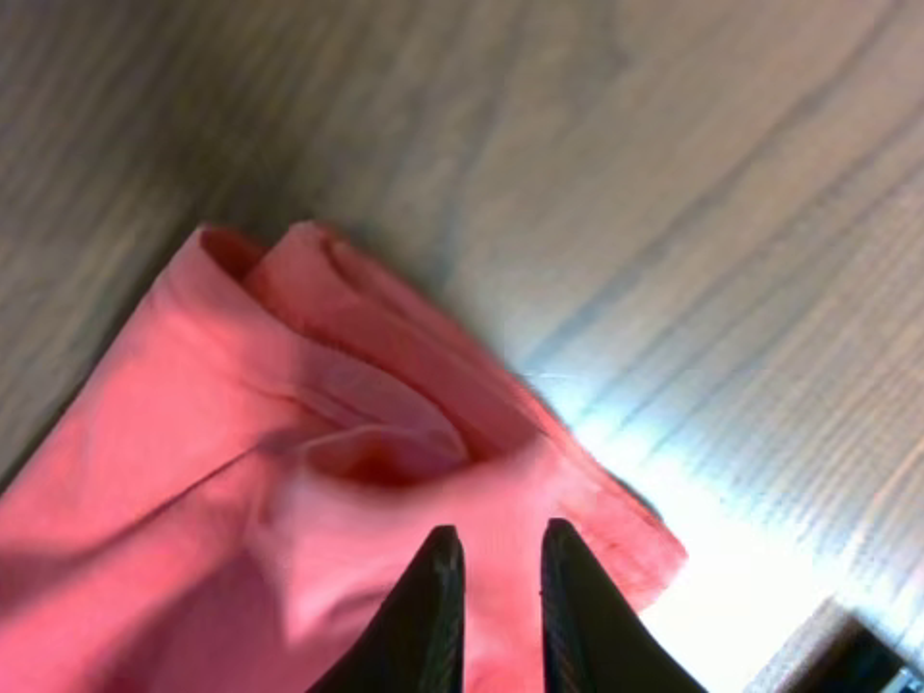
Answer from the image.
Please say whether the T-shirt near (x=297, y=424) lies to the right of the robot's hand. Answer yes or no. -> No
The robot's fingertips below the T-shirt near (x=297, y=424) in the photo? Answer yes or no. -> Yes
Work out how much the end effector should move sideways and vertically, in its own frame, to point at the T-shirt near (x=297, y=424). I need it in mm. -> Left 56 millimeters and down 20 millimeters
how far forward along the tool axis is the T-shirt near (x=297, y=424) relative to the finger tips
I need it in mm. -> 75 millimeters
